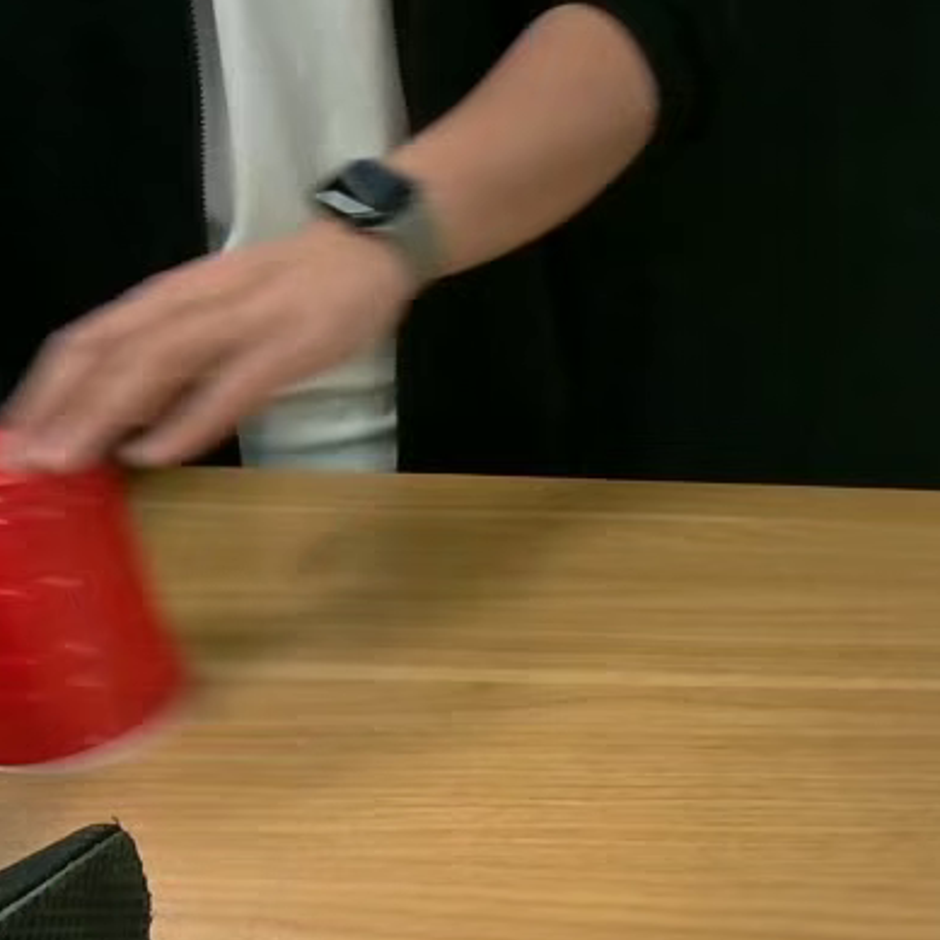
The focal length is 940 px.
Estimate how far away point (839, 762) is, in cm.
38.8
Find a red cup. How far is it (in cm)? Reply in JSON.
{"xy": [61, 653], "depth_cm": 35.8}
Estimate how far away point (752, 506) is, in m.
0.616
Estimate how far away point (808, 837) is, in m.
0.348
